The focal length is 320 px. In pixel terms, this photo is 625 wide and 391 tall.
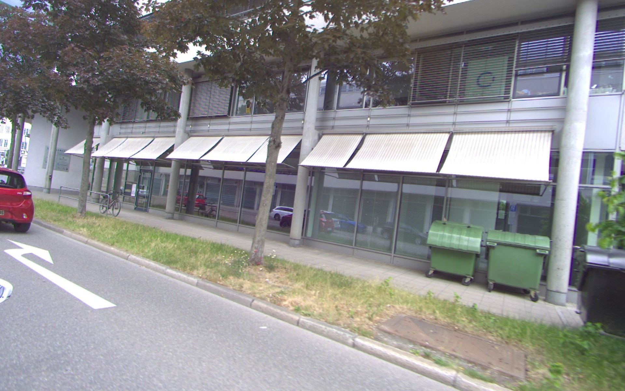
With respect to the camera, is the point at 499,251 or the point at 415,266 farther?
the point at 415,266

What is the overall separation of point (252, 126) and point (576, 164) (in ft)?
36.2

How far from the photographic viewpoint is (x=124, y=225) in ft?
34.0

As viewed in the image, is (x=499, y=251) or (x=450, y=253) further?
(x=450, y=253)

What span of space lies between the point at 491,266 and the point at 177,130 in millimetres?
14041

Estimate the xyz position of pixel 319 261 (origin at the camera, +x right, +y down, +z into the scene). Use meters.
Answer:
(0.16, 1.56, 9.12)

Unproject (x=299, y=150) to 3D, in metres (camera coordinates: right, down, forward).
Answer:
(-0.56, -2.08, 12.82)

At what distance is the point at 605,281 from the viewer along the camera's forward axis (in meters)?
4.88

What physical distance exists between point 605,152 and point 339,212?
7392 mm

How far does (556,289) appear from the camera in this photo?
728cm

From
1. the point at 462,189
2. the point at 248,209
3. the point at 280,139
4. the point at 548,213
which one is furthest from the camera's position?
the point at 248,209

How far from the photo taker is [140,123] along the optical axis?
1845 cm

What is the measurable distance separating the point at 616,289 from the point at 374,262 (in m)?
5.88

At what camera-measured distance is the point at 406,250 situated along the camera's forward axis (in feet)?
33.5

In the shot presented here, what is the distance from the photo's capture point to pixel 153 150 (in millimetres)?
16066

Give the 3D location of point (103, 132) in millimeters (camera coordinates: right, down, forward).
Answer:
(-12693, -4147, 19348)

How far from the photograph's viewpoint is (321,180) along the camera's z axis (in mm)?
12233

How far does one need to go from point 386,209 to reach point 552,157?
468 centimetres

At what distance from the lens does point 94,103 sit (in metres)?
10.8

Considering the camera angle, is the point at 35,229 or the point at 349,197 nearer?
the point at 35,229

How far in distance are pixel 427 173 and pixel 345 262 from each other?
3.35m

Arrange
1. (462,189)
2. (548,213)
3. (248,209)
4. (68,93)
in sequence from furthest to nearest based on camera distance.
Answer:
(248,209) > (548,213) > (68,93) > (462,189)

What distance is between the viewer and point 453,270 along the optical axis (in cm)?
828
